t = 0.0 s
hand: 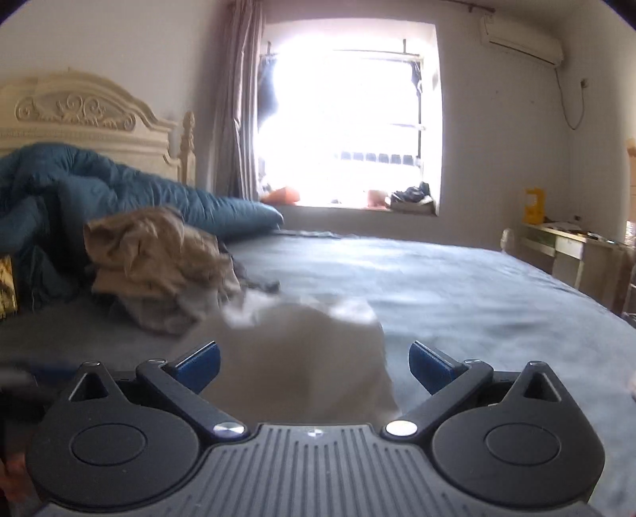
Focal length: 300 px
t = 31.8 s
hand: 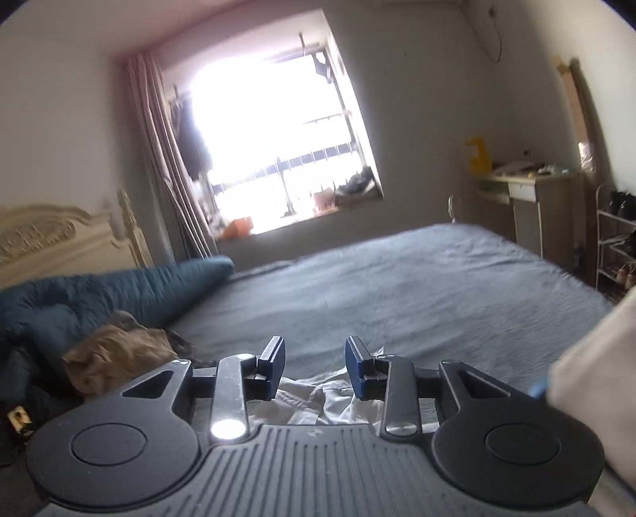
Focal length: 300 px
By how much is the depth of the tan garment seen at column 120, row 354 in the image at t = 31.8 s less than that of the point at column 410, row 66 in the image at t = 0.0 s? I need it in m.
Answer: 1.54 meters
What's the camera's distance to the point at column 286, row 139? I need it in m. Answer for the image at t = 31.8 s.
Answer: 2.66 meters
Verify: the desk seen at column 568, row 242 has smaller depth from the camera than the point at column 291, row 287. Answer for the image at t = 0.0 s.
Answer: no
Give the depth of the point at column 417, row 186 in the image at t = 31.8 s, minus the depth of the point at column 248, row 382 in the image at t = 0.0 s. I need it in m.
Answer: 1.80 meters
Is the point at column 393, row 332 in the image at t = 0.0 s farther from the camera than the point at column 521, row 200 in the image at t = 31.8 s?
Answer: no
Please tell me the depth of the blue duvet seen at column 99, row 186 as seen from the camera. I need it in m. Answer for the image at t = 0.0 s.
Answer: 0.72 meters
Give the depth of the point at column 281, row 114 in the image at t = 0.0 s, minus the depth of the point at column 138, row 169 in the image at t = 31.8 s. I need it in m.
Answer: 0.39 meters
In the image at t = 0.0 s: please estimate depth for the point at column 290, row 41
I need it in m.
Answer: 2.19 meters
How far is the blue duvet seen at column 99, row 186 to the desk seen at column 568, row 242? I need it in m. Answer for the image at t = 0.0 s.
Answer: 2.25 meters
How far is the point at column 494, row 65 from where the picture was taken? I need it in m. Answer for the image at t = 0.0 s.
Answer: 1.63 meters
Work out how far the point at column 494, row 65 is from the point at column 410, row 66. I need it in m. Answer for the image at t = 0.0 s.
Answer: 0.85 meters
